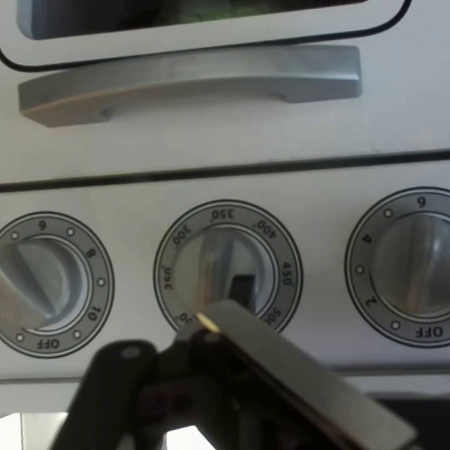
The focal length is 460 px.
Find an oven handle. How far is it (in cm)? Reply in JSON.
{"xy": [303, 72], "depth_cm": 14.5}
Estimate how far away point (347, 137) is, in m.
0.164
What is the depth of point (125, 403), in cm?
8.5
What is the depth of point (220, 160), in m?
0.170
